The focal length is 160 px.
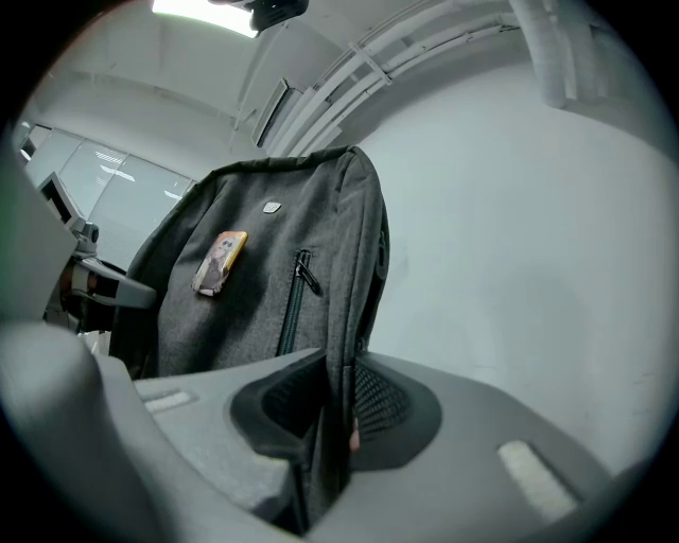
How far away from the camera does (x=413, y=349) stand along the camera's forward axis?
470 mm

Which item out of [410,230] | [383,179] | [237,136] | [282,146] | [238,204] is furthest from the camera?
[237,136]

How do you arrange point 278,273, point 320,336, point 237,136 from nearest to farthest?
point 320,336 < point 278,273 < point 237,136

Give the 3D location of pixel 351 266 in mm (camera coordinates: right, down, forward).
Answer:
(8, -2, 111)

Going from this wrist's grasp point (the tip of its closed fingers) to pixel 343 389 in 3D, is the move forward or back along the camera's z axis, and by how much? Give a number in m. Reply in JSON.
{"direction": "back", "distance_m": 0.020}

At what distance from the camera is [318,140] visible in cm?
142.2

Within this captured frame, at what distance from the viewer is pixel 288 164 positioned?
20.1 centimetres

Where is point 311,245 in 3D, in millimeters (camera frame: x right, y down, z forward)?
(-27, -22, 143)

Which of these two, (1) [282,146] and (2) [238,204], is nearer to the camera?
(2) [238,204]

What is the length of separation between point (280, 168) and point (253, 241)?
0.131 m

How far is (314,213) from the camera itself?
15.5 centimetres

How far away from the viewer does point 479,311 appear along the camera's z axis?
363 mm

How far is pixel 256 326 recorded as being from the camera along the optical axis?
0.125 meters

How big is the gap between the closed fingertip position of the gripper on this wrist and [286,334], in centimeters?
3.8

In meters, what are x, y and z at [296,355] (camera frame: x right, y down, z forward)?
(-0.028, 0.055, 0.093)

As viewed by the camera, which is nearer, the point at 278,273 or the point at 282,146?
the point at 278,273

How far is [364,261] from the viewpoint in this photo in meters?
0.111

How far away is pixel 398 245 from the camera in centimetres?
65.4

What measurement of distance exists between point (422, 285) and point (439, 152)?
68.1 centimetres

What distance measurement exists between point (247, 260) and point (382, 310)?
557mm

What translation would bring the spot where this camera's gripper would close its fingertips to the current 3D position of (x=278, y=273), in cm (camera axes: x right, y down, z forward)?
(-4.9, -5.0, 3.1)

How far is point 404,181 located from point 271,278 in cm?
85.6

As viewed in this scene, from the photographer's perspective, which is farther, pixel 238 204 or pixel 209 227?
pixel 238 204

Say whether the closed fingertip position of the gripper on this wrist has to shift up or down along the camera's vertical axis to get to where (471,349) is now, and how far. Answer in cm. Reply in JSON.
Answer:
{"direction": "down", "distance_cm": 16.7}

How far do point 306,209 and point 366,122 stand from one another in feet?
6.834

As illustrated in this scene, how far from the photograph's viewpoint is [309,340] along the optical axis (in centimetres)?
11.5

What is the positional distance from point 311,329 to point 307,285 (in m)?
0.035
